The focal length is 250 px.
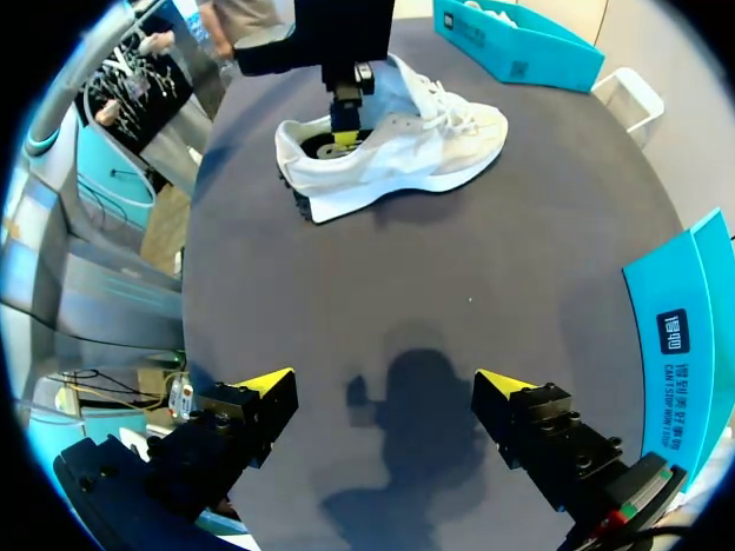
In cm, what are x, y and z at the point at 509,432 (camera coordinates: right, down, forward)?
(5.2, 5.9, 6.7)

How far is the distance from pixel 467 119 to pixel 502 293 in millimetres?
197

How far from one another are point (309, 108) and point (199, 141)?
36.86 inches

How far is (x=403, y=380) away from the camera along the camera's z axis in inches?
9.19

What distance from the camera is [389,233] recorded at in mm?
279

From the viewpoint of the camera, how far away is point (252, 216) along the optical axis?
0.328 meters

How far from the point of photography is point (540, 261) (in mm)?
236

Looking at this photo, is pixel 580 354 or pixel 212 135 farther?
pixel 212 135

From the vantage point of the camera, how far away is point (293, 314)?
0.275 metres

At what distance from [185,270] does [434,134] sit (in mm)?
411

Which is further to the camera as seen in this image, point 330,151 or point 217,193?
point 217,193

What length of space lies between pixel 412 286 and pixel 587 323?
222 mm

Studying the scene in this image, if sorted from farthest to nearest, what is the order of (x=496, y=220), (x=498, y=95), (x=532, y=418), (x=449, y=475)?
(x=498, y=95), (x=496, y=220), (x=449, y=475), (x=532, y=418)

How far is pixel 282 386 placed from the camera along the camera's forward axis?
8.3 cm

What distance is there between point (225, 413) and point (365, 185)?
0.253 m

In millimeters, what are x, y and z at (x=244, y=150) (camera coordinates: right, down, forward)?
(-235, -236, 383)

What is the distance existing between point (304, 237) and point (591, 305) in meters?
0.370

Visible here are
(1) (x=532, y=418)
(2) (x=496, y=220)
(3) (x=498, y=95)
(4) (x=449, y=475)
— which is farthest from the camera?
(3) (x=498, y=95)

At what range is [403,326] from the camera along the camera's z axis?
24.8 centimetres

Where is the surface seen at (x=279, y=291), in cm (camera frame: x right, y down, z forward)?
(-10.6, 1.9, 28.6)

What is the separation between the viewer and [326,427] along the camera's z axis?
9.18 inches

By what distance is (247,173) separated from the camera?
1.178 ft
